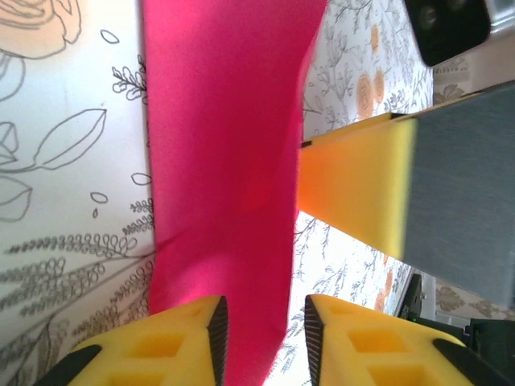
Query: right of the claw: the pink paper sheet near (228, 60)?
[A] No
[B] Yes
Result: A
Query: Determine if the end effector, advanced 9.9 centimeters along its pointing direction, would still be short of the pink paper sheet.
[A] Yes
[B] No
Result: B
Query: I'd like to know the vertical offset, gripper frame, from my fingers' line to the pink paper sheet.
[A] down by 6.6 centimeters
[B] up by 6.6 centimeters
Result: B
